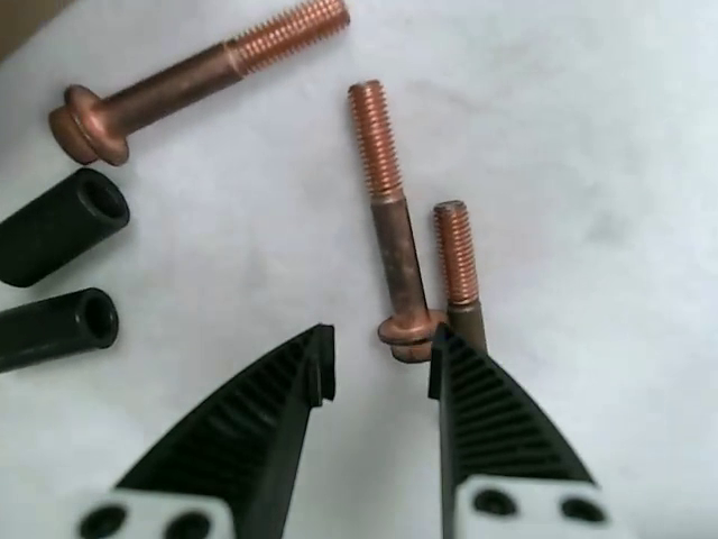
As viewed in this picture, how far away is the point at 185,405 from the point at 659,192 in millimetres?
159

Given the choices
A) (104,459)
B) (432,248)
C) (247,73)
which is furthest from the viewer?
(104,459)

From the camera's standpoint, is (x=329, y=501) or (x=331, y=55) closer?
(x=331, y=55)

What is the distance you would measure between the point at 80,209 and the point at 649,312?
16.5cm

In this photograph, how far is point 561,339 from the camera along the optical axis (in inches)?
6.27

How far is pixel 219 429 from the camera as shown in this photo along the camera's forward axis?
9.5 centimetres

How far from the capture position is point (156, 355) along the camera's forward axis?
16.1cm

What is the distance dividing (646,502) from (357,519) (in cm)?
10.2

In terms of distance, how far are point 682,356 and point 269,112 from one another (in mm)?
147

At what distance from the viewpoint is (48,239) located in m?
0.134

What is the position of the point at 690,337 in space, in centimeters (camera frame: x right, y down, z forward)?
(10.4, 2.2, 15.9)

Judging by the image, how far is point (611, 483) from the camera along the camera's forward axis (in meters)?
0.176

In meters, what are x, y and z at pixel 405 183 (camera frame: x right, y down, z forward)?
(0.013, -0.024, 0.145)

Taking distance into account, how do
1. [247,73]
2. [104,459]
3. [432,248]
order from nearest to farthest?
[247,73], [432,248], [104,459]

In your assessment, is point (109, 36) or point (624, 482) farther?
point (624, 482)

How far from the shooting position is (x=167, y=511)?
7.4 cm

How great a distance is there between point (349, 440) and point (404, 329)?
0.049 meters

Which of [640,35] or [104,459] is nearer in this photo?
[640,35]

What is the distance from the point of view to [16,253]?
134 millimetres

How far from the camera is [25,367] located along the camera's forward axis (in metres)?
0.148

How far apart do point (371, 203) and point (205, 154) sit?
0.048 m

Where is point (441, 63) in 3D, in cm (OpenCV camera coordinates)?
(2.2, -5.4, 13.5)

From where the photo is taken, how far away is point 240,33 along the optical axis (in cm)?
13.3
